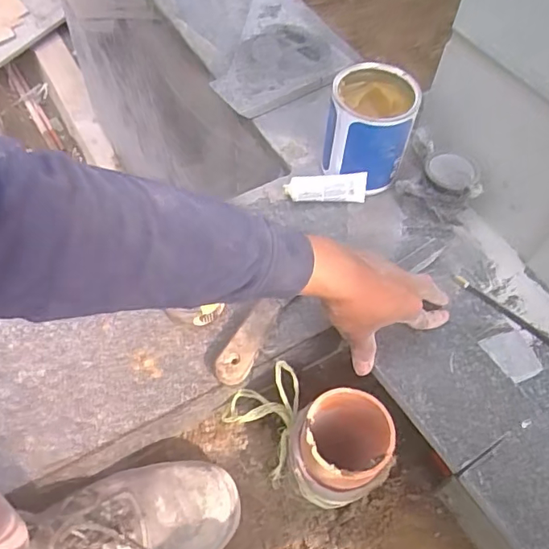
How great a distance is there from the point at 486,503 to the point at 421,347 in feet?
0.49

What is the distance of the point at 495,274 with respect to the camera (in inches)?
24.80

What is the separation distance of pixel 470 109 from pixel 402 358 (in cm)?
32.7

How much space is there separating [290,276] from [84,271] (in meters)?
0.15

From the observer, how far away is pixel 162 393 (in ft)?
1.73

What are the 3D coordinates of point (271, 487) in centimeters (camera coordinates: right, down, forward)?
(-0.3, 22.4, 56.2)

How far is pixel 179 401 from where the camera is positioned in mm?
525

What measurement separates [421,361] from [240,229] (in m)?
0.25

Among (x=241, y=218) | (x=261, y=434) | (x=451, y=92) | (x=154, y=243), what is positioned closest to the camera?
(x=154, y=243)

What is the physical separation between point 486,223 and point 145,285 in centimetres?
46.7

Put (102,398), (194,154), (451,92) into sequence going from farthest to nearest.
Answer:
1. (194,154)
2. (451,92)
3. (102,398)

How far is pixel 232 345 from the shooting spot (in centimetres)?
54.1

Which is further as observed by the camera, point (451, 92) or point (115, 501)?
point (451, 92)

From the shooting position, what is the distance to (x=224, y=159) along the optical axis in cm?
95.2

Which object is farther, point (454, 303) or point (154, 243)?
point (454, 303)

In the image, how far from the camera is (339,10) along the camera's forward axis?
120.8 centimetres

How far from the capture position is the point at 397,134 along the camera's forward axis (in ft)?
2.02

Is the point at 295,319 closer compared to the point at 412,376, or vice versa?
the point at 412,376

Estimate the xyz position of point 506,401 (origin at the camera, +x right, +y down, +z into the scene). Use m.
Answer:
(0.218, 0.119, 0.500)

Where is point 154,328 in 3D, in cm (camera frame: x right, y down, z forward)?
(-12.9, 5.8, 57.0)

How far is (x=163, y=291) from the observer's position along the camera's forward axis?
0.35 m

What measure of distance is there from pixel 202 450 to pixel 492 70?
0.54 metres

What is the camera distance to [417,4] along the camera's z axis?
3.945 ft
